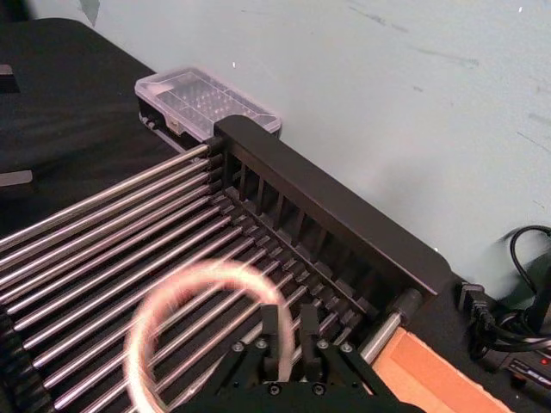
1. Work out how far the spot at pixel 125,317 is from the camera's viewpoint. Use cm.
It's about 25.2 cm away.
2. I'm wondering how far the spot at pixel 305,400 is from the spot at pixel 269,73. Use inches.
Just about 12.9 in.
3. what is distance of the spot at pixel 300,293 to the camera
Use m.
Roughly 0.274 m from the viewpoint.
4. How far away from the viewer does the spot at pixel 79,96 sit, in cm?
Estimated at 44.8 cm.
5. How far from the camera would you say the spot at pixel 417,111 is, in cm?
27.1 cm from the camera.
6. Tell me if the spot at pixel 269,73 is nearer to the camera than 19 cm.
No.
